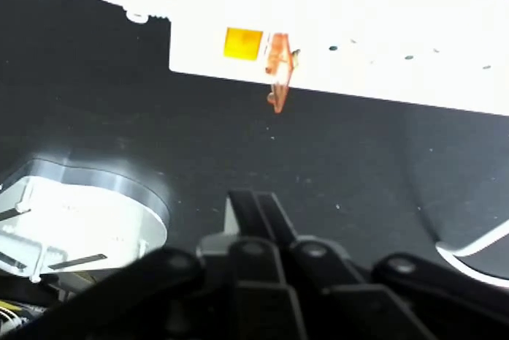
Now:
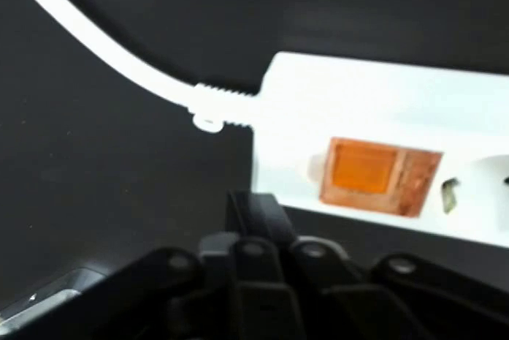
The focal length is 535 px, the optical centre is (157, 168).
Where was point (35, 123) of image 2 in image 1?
out of view
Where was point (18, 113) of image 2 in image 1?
out of view
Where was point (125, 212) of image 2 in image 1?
[60, 112]
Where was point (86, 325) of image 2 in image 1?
on the gripper
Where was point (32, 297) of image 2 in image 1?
out of view
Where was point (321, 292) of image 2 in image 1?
on the gripper
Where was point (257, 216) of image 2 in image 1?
on the gripper
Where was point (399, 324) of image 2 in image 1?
on the gripper
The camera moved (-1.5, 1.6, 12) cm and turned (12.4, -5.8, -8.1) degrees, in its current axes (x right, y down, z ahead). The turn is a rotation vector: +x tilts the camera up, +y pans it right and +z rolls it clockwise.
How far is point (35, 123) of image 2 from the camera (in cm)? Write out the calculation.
Same point in image 1: out of view, so can't triangulate
Estimated depth ≈ 28.8 cm
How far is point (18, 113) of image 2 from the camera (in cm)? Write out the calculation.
Same point in image 1: out of view, so can't triangulate
Estimated depth ≈ 28.7 cm
